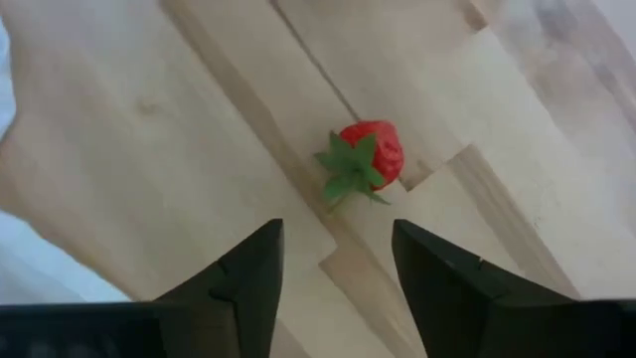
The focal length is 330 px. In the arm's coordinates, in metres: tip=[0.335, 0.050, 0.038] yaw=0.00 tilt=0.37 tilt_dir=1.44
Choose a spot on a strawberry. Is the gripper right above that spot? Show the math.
Strawberry: pixel (363, 159)
Going straight down, the gripper lands at: (332, 217)
Gap right in the picture ≈ 0.009 m
Gap up in the picture ≈ 0.026 m
Picture right, in the arm's axes = (cos(yaw), sin(yaw)) = (cos(0.00), sin(0.00)) = (1.000, 0.000)
Picture up, in the arm's axes = (-sin(yaw), cos(yaw)) = (0.000, 1.000)
Move = gap right × picture right + gap up × picture up = 0.009 × (1.000, 0.000) + 0.026 × (0.000, 1.000) = (0.009, 0.026) m
New position = tip + move = (0.335, 0.050) + (0.009, 0.026) = (0.344, 0.076) m
Distance to move = √(0.009² + 0.026²) = 0.028 m
Lined up (within 0.02 m)? 0.028 ≥ 0.02, so no
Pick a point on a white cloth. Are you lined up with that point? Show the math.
White cloth: pixel (45, 277)
Going straight down, the gripper lands at: (332, 217)
Gap right in the picture ≈ -0.128 m
Gap up in the picture ≈ -0.025 m
Picture right, in the arm's axes = (cos(yaw), sin(yaw)) = (cos(0.00), sin(0.00)) = (1.000, 0.000)
Picture up, in the arm's axes = (-sin(yaw), cos(yaw)) = (0.000, 1.000)
Move = gap right × picture right + gap up × picture up = -0.128 × (1.000, 0.000) + (-0.025) × (0.000, 1.000) = (-0.128, -0.025) m
New position = tip + move = (0.335, 0.050) + (-0.128, -0.025) = (0.207, 0.025) m
Distance to move = √((-0.128)² + (-0.025)²) = 0.130 m
Lined up (within 0.02 m)? 0.130 ≥ 0.02, so no
